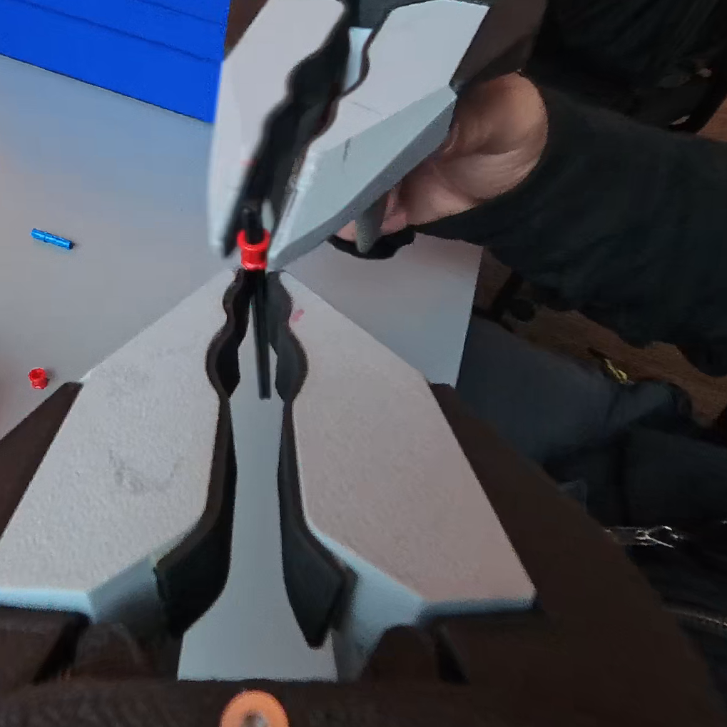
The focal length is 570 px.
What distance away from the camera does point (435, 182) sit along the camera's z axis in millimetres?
242

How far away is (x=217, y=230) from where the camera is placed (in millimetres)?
127

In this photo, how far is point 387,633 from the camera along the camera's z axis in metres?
0.063

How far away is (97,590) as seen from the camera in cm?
6.2

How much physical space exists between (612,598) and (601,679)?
0.010m

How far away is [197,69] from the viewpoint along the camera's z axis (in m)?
0.355

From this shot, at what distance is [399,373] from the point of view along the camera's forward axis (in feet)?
0.332

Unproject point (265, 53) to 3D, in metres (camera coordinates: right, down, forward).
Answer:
(-0.028, -0.085, 0.150)

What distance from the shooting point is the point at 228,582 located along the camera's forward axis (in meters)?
0.231

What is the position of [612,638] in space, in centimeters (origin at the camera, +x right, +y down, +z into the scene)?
(2.5, 2.8, 6.8)

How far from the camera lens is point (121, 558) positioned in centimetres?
6.5

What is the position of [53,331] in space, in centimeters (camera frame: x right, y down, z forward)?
(-16.0, -1.7, 26.9)

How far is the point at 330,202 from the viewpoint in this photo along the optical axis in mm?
130
